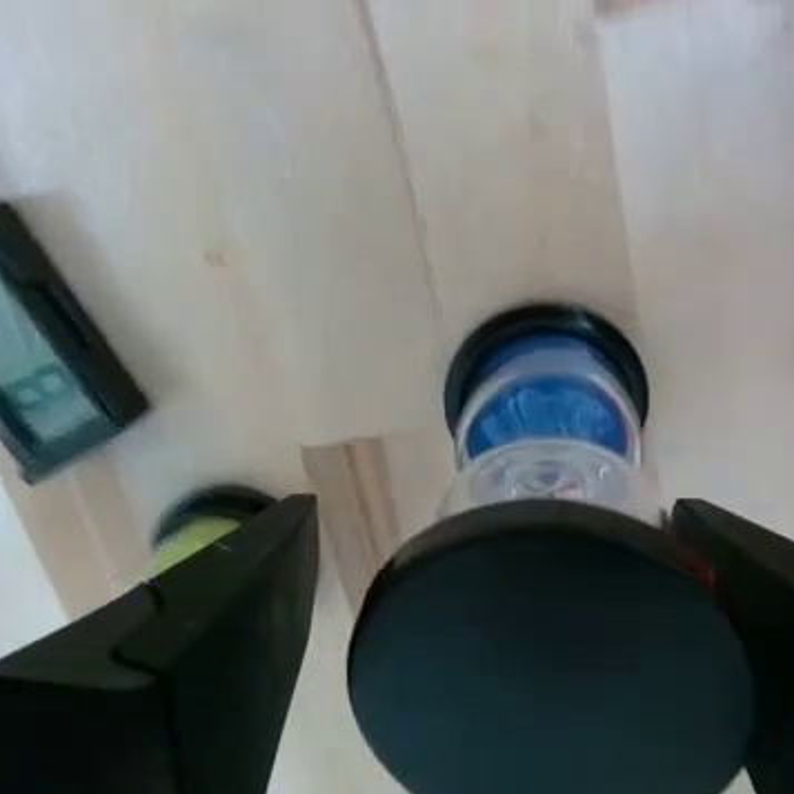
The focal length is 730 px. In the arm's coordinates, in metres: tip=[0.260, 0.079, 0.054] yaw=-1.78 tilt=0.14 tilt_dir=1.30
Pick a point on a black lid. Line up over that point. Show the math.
Black lid: at (552, 686)
Going straight down, the gripper lands at: (499, 529)
Gap right in the image ≈ 0.007 m
Gap up in the image ≈ 0.005 m (as if seen from straight overhead; perspective puts the point's pixel below the landing spot)
Image right, in the arm's axes = (cos(yaw), sin(yaw)) = (cos(-1.78), sin(-1.78)) = (-0.208, -0.978)
Image up, in the arm's axes = (-sin(yaw), cos(yaw)) = (0.978, -0.208)
Move = gap right × image right + gap up × image up = 0.007 × (-0.208, -0.978) + 0.005 × (0.978, -0.208) = (0.003, -0.008) m
New position = tip + move = (0.260, 0.079) + (0.003, -0.008) = (0.263, 0.071) m
Distance to move = √(0.003² + (-0.008)²) = 0.009 m
Lined up already (within 0.02 m)? 0.009 < 0.02, so yes
